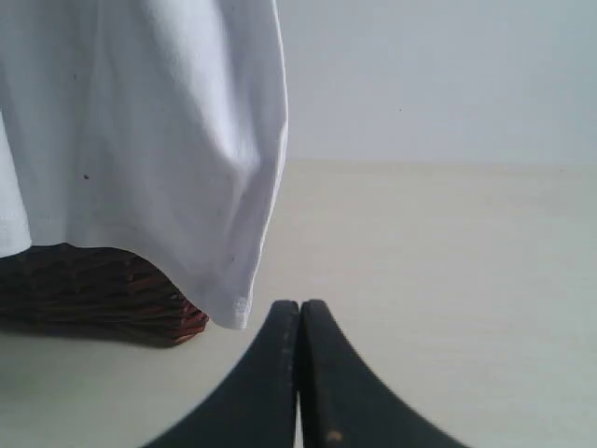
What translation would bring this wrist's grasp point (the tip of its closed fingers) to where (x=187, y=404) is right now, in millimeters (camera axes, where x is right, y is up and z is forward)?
(-74, -102, 193)

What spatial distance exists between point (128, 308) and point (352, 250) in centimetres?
22.0

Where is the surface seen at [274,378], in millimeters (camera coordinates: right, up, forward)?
(-4, -30, 80)

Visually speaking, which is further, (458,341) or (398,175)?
(398,175)

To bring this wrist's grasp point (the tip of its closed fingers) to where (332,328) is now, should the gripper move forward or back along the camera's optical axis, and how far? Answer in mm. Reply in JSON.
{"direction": "back", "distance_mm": 21}

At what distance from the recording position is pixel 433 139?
68.0 centimetres

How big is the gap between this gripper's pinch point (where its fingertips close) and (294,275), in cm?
31.3

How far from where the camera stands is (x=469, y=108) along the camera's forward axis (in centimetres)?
65.4

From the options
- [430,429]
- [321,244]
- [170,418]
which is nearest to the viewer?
[430,429]

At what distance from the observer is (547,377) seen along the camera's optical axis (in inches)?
13.43

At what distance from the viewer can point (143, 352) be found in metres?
0.350

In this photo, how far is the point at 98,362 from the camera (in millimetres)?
341

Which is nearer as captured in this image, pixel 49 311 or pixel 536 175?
pixel 49 311

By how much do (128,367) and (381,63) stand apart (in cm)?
48.5

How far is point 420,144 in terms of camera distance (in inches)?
26.95

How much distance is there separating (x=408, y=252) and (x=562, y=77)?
36.4 centimetres

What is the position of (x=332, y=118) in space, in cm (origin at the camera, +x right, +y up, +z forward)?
(5.2, 12.8, 66.8)

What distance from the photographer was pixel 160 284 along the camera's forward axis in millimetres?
349

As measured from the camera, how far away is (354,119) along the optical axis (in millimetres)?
668

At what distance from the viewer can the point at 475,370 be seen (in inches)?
13.58

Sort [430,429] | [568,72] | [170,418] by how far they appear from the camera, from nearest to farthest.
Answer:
[430,429] < [170,418] < [568,72]

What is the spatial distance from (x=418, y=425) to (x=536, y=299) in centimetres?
40.4

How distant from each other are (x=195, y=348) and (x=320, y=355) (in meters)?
0.290

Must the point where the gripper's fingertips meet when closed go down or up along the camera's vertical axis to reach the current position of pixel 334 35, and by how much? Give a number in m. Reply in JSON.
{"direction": "up", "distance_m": 0.256}

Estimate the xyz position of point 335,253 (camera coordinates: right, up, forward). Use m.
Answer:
(0.039, -0.048, 0.465)

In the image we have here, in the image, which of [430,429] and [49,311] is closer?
[430,429]

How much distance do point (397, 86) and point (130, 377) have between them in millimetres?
497
